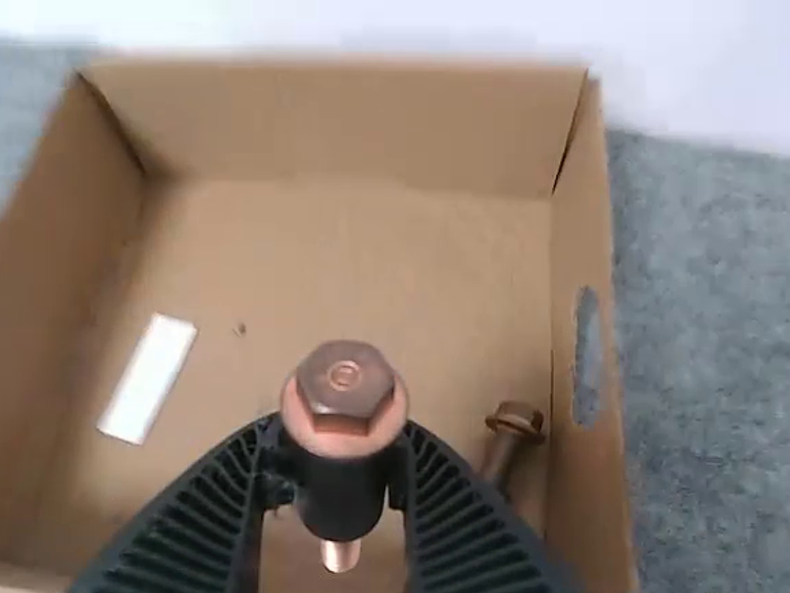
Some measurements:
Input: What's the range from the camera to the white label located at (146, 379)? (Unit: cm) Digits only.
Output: 24.0
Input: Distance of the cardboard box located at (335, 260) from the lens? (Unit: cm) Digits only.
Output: 25.8
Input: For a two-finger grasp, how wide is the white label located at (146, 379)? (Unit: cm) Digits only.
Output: 2.0
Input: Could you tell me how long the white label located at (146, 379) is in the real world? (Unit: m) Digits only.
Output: 0.050
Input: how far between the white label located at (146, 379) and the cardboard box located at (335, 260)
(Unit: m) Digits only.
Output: 0.088
